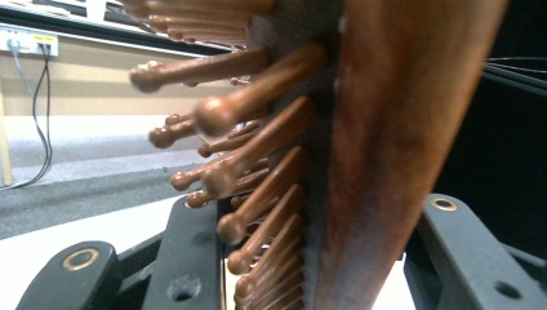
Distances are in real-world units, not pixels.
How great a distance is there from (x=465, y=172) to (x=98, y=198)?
1.592 m

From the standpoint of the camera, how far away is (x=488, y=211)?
1023mm

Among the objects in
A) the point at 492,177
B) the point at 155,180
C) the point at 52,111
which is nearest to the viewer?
the point at 492,177

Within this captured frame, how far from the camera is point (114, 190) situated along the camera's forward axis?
1.416 metres

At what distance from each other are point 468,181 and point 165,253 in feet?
4.063

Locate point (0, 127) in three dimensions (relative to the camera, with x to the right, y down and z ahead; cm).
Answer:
(-112.8, -11.5, 115.1)

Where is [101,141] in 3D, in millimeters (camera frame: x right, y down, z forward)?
(-919, -73, 1485)

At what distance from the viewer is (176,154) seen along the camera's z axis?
1880 mm

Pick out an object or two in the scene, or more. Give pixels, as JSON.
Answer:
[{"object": "brush", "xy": [394, 136]}]

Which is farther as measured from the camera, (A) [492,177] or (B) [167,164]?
(B) [167,164]

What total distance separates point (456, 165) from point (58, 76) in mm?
1640

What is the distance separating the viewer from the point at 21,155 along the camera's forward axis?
1.251 meters

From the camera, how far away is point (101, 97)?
1307mm

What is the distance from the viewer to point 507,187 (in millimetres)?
975

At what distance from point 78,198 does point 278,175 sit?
5.086 feet

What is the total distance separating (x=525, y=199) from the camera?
3.126 ft

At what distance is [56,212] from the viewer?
3.940 ft

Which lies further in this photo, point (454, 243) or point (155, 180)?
point (155, 180)
